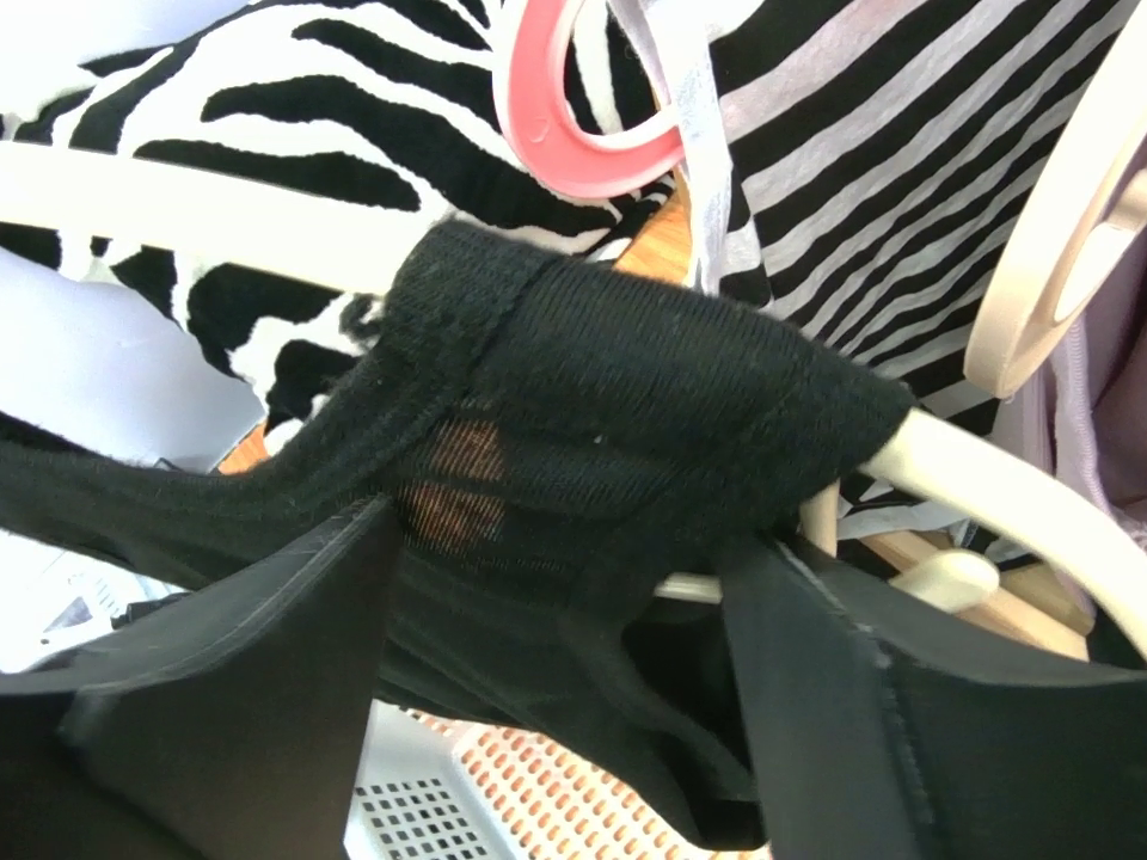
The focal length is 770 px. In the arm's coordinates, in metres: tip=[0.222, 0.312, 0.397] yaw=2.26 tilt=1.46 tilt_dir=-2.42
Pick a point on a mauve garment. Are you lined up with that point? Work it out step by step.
Mauve garment: pixel (1118, 419)
Where the gripper would land if lowered straight down: (555, 515)
Error right in the picture ≈ 0.140 m
Error up in the picture ≈ 0.058 m
Picture right, in the arm's axes = (cos(yaw), sin(yaw)) = (cos(2.26), sin(2.26)) = (-0.636, 0.772)
Picture up, in the arm's axes = (-sin(yaw), cos(yaw)) = (-0.772, -0.636)
Move = error right * picture right + error up * picture up = 0.140 * (-0.636, 0.772) + 0.058 * (-0.772, -0.636) = (-0.134, 0.071) m
Target = tip + move = (0.222, 0.312) + (-0.134, 0.071) = (0.088, 0.383) m
Length of the move = sqrt((-0.134)^2 + 0.071^2) = 0.152 m
Lined up (within 0.02 m)? 0.152 >= 0.02, so no
